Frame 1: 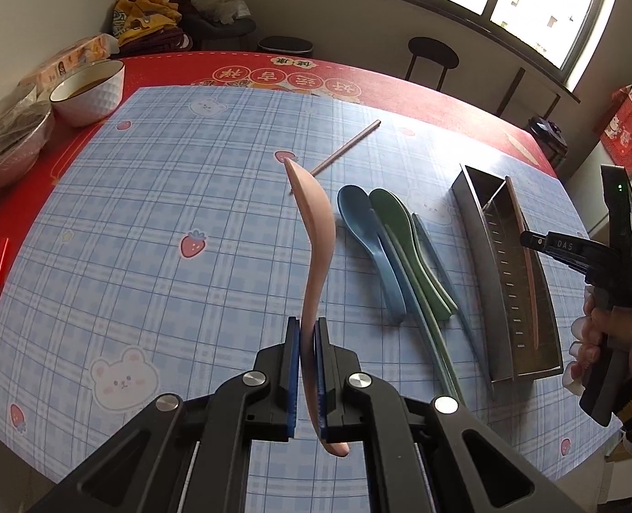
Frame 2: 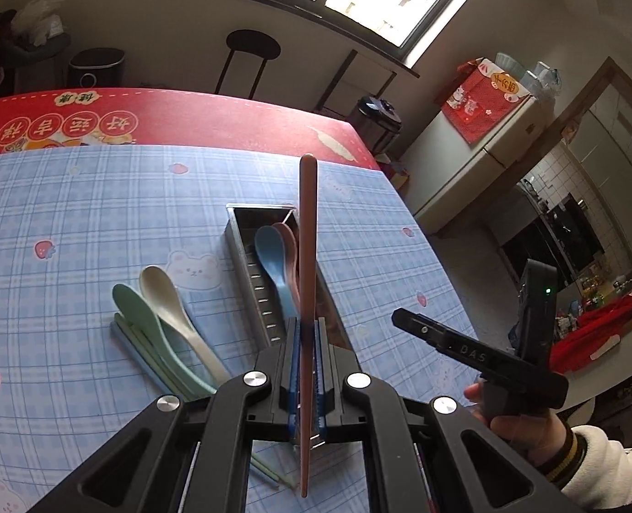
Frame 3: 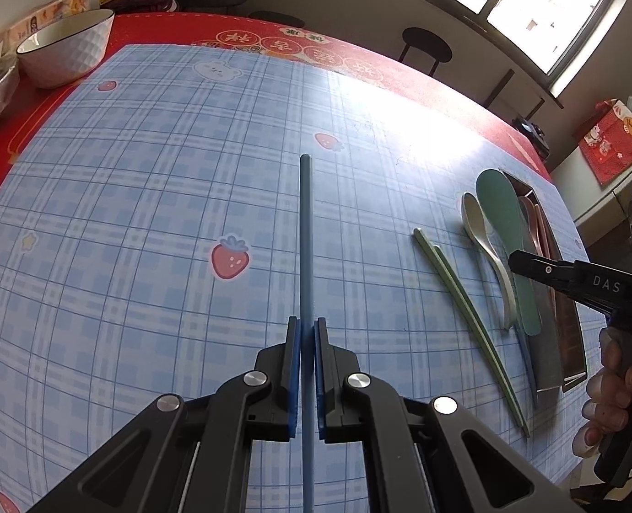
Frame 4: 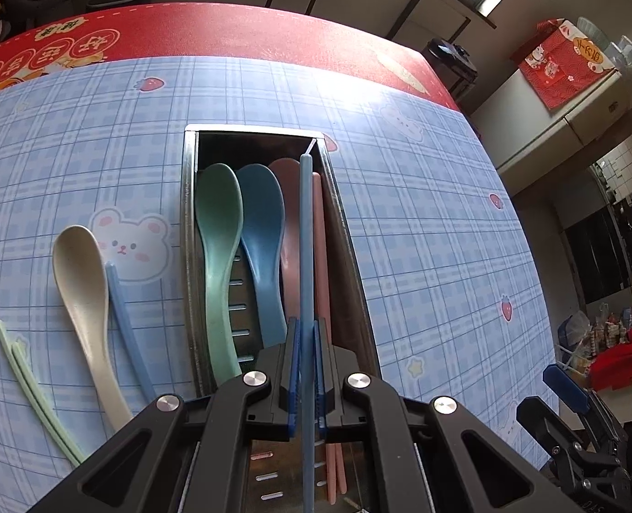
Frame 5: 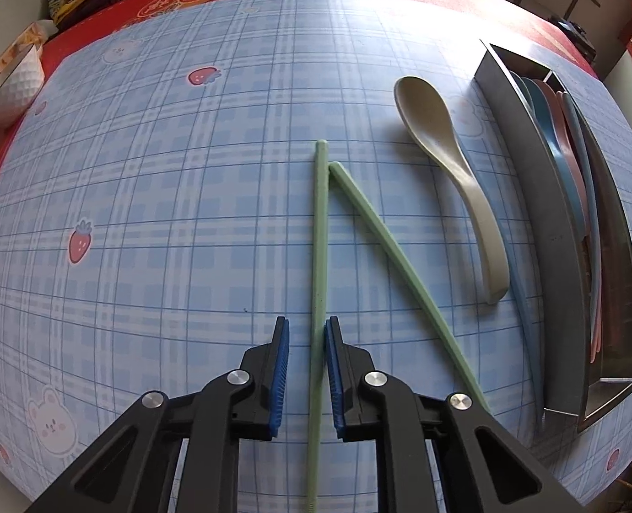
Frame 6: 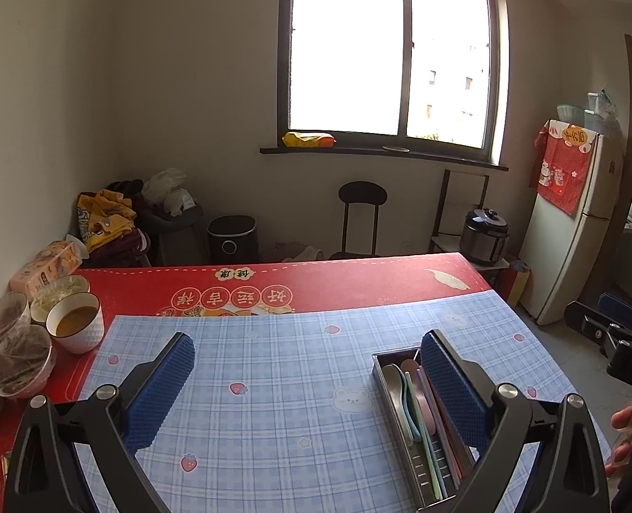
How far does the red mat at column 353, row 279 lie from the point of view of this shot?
710 millimetres
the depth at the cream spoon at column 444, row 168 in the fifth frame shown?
139 millimetres
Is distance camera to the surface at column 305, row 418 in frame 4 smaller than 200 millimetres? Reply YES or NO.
YES
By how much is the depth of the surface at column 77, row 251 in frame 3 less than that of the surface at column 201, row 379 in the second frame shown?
98 millimetres
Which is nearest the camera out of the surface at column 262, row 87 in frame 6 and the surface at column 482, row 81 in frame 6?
The surface at column 262, row 87 in frame 6
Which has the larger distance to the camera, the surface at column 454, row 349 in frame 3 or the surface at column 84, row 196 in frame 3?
The surface at column 454, row 349 in frame 3
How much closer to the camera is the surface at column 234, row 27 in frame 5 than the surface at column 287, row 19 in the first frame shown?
704 millimetres
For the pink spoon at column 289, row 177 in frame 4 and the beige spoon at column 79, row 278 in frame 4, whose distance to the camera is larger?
The pink spoon
